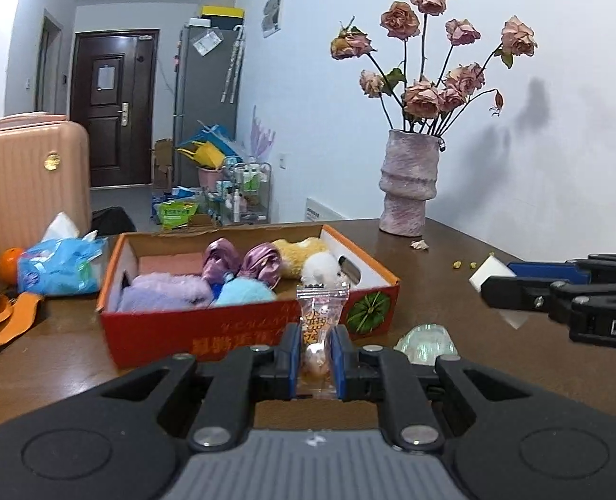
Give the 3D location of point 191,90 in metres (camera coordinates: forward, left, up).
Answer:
(2.784, 1.035, 1.398)

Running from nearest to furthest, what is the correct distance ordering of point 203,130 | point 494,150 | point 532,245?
point 532,245 < point 494,150 < point 203,130

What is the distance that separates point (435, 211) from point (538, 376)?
0.72 metres

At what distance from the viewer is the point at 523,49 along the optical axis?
52.4 cm

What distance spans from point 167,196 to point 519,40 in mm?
3216

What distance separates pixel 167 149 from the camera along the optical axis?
4065 mm

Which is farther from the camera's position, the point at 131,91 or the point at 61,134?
the point at 131,91

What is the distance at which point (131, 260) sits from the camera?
18.62 inches

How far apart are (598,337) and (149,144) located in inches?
196.90

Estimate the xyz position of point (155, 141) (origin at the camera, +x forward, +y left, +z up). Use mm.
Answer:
(4321, 2052, 1448)

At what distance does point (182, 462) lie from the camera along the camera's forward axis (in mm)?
51

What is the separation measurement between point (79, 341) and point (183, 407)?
0.36 metres

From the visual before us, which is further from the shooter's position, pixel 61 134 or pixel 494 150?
pixel 494 150

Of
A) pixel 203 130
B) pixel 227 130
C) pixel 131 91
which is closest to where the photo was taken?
pixel 203 130

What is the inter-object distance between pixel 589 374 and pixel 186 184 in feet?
10.69

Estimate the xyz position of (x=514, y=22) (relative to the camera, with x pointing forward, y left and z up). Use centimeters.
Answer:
(50.5, -40.5, 45.0)

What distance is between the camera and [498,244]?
0.81 m

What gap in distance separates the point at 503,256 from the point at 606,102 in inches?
17.06

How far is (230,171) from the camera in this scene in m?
2.32

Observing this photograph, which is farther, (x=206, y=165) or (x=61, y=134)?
(x=206, y=165)

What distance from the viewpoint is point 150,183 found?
176.96 inches

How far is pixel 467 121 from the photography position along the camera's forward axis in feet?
2.79

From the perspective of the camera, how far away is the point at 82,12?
316.3 cm
